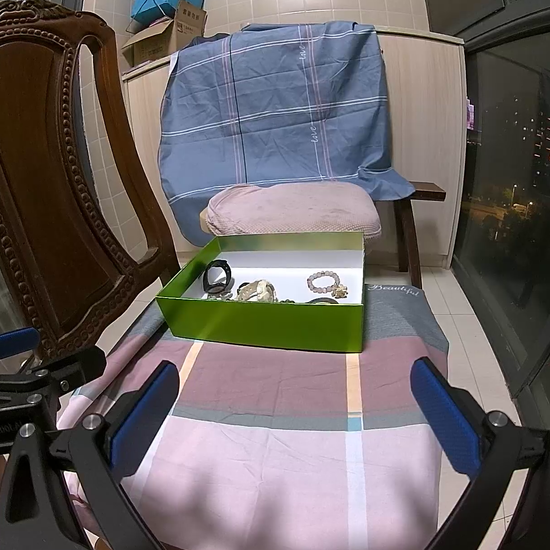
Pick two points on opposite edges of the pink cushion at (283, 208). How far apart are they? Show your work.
Real size ≈ 37.6 cm
Edges: (206, 206), (377, 211)
Size in pixels = sqrt((377 - 206)^2 + (211 - 206)^2) = 171 px
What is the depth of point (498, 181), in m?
0.781
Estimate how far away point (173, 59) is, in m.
0.831
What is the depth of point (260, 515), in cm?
17.0
